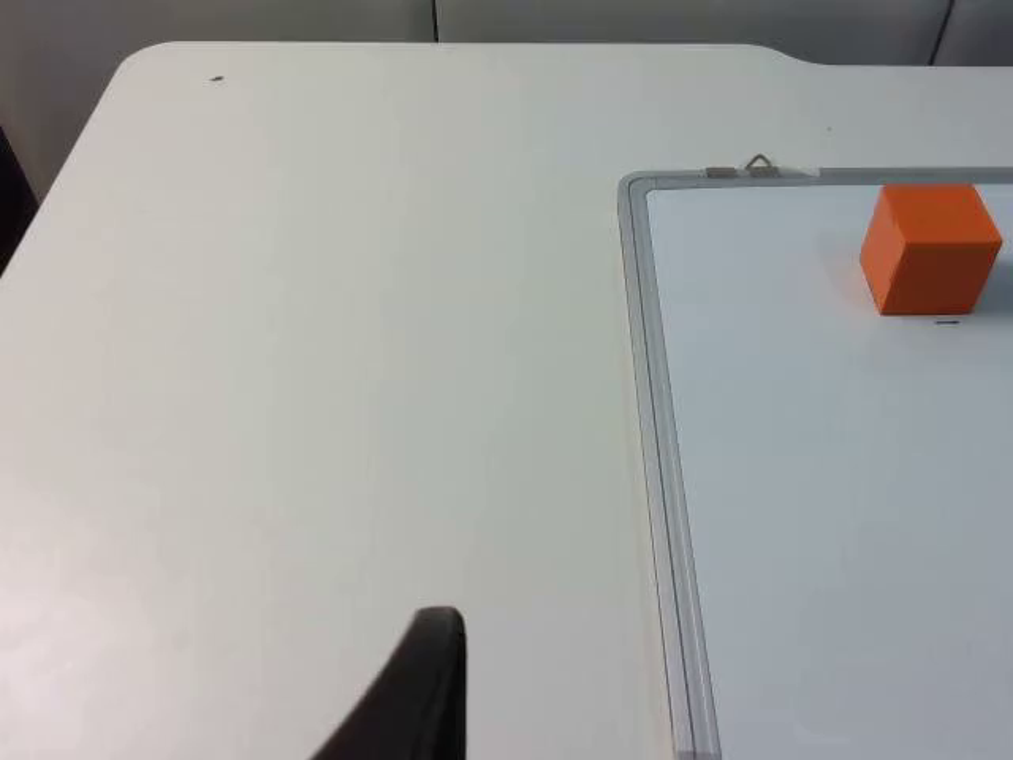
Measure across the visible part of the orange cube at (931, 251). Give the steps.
Physical size ~ 7.0 cm
Edge pixels: (931, 184), (931, 315)
Size in the image = 315 - 184 = 131 px
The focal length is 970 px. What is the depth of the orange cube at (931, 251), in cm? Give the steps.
Depth = focal length * physical size / size in the image = 970 * 7.0 / 131 = 51.8 cm
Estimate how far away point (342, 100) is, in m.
0.702
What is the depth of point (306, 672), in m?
0.408
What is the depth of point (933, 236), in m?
0.495
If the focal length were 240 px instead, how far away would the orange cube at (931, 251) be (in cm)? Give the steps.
Depth = focal length * physical size / size in the image = 240 * 7.0 / 131 = 12.8 cm
